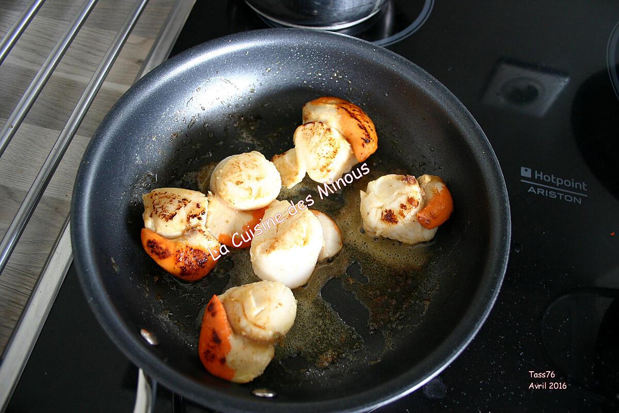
Do you know how wide the seared scallop at (245, 329) is in millimetres? No need to be exact.
48
Give me the range from the camera to the seared scallop at (245, 329). Use millimetres. No need to be exact.
354
